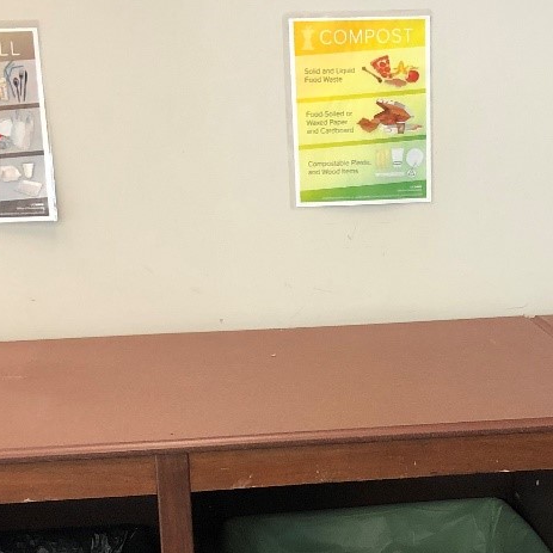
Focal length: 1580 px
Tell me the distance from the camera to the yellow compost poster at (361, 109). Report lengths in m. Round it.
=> 2.4 meters
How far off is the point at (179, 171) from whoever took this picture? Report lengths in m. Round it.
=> 2.4 meters
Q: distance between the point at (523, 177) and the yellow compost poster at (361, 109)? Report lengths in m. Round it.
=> 0.3 meters
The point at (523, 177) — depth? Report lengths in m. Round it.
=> 2.5 meters
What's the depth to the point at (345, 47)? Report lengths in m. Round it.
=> 2.4 meters
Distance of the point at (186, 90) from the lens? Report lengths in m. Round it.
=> 2.4 meters
